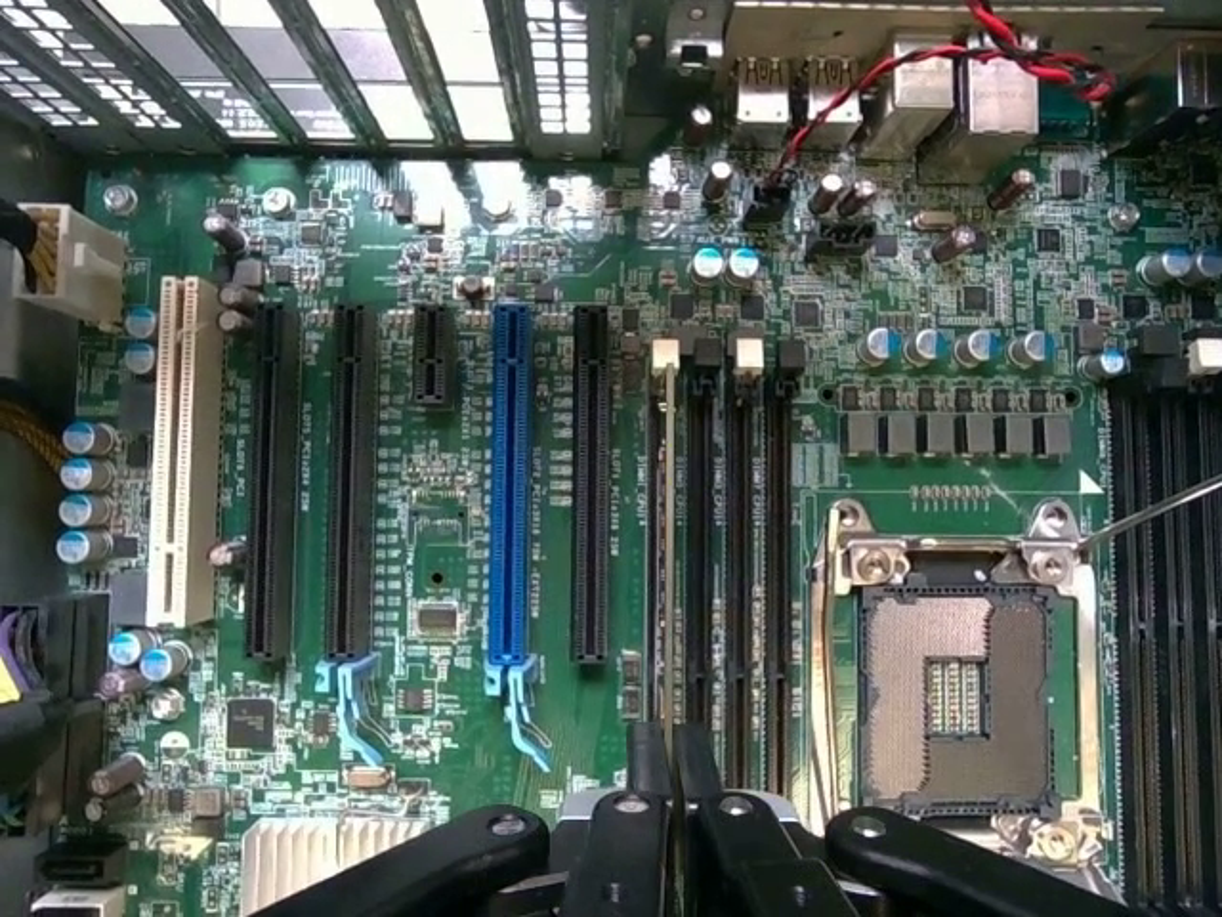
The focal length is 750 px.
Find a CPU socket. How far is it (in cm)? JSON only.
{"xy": [955, 690], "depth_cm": 19.6}
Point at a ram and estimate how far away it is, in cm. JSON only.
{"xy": [663, 554], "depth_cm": 19.7}
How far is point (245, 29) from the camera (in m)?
0.152
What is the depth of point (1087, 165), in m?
0.207
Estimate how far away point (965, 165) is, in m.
0.197
